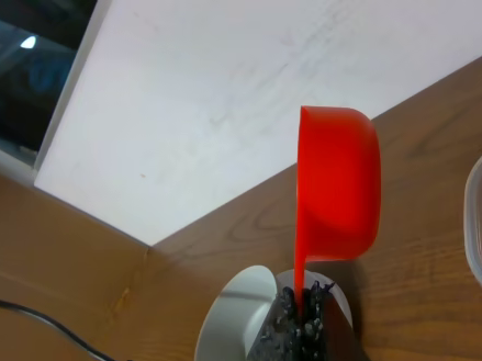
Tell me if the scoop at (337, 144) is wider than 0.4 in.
Yes.

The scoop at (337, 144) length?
1.7 in.

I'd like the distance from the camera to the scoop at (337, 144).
3.8 in.

